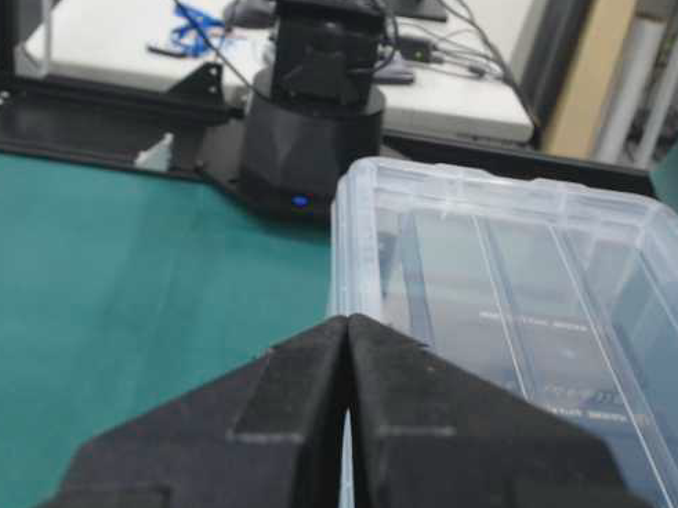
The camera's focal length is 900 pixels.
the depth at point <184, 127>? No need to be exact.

about 952 millimetres

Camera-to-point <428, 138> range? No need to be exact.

about 964 millimetres

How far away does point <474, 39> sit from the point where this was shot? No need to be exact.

about 1436 millimetres

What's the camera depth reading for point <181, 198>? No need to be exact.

about 811 millimetres

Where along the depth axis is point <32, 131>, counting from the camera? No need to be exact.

about 890 millimetres

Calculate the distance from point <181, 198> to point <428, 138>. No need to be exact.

about 292 millimetres

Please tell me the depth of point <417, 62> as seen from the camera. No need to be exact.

about 1295 millimetres

